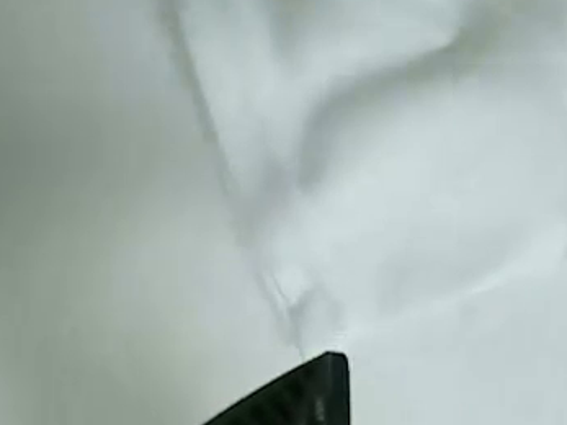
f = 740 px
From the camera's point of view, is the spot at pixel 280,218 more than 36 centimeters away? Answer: No.
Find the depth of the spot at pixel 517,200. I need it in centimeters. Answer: 19.1 centimeters.
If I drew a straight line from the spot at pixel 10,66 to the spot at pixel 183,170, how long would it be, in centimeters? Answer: 4.7 centimeters.
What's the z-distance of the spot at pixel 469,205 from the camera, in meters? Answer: 0.192 meters.
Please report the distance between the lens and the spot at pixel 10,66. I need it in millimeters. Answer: 193 millimeters.
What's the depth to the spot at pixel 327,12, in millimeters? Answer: 181 millimeters.
